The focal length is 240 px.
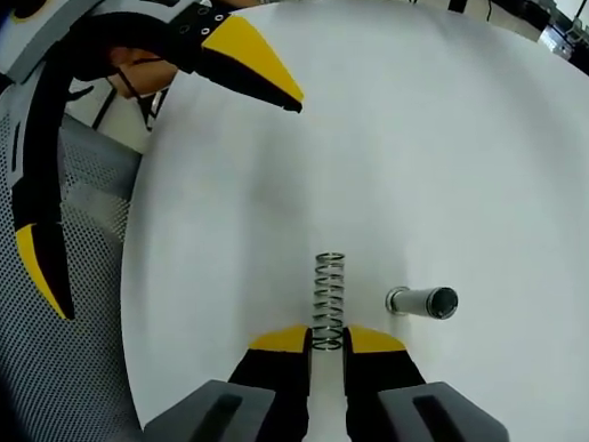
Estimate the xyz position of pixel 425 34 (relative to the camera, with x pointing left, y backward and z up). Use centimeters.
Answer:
(-14.7, -19.2, 22.4)

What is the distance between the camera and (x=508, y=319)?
0.10 m

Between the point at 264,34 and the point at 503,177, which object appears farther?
the point at 264,34

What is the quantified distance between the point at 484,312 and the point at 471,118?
6.03 inches

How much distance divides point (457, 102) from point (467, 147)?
0.169ft

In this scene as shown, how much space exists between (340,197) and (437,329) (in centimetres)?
9.8

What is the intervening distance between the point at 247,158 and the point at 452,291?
144mm

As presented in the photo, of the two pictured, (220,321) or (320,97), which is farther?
(320,97)

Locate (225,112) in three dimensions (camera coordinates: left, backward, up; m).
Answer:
(0.058, -0.180, 0.088)

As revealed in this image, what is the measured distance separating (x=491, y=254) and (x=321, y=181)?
122mm

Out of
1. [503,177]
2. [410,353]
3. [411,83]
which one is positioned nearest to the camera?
[410,353]

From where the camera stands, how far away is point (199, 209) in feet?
0.51

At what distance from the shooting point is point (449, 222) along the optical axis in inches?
5.01

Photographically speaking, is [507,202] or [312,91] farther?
[312,91]

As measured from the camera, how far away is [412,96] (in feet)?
0.53

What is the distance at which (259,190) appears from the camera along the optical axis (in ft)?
0.50

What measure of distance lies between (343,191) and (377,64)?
0.14 meters

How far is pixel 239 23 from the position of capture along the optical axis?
7.1cm

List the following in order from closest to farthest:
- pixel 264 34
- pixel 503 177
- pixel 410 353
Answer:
pixel 410 353, pixel 503 177, pixel 264 34

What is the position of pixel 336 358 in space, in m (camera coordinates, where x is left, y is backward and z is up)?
(-0.021, -0.115, -0.074)

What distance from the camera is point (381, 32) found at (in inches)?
7.76

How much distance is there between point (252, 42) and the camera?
75mm

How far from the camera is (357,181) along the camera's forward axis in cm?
14.4
